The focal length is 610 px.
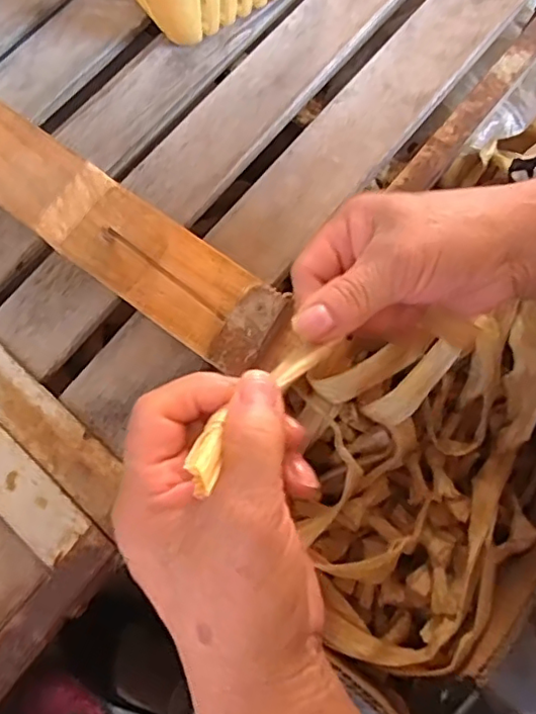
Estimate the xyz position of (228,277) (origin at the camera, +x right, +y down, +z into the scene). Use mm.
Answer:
(-25, -52, 375)

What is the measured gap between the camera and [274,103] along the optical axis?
0.41m

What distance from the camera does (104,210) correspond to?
285 millimetres

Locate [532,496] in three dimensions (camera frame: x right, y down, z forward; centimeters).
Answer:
(21.8, 10.8, 53.4)

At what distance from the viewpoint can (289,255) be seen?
40.2cm

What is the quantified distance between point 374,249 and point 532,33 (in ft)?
0.96

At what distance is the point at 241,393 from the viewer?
24.3 cm

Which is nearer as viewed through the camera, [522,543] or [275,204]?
[275,204]

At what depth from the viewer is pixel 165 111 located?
41.9 cm

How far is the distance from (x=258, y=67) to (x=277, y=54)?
18 millimetres

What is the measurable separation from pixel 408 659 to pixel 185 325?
0.29 metres

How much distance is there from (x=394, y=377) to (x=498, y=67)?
0.805ft

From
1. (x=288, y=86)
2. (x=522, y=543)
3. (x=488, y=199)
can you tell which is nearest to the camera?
(x=488, y=199)

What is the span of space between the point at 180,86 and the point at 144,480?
0.31 metres

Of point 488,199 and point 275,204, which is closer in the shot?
point 488,199

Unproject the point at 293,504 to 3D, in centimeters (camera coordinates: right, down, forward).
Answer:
(1.9, 10.7, 49.0)

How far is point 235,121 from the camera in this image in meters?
0.42

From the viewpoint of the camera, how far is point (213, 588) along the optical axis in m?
0.23

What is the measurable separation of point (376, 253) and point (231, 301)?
0.13 m

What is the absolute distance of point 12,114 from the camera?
0.40 meters

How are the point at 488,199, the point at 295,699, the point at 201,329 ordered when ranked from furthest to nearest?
the point at 201,329 → the point at 488,199 → the point at 295,699

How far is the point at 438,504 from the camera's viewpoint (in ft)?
1.62
